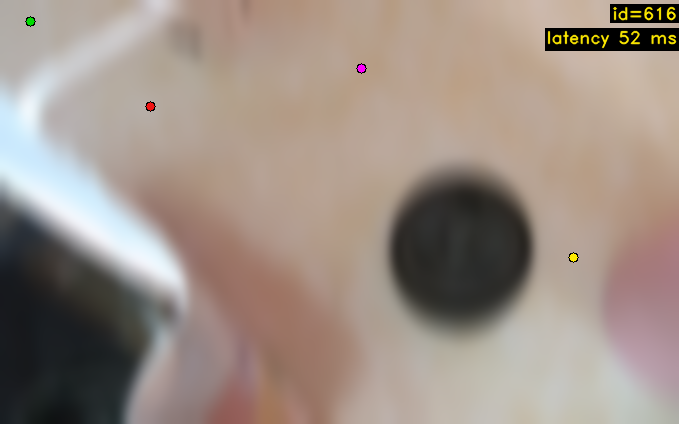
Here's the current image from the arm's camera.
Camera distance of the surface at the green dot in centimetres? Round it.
44 cm

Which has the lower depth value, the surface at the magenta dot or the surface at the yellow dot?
the surface at the yellow dot

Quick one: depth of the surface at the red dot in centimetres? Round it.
40 cm

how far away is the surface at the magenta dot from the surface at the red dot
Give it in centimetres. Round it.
16 cm

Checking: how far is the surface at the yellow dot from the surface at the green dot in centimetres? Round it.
44 cm

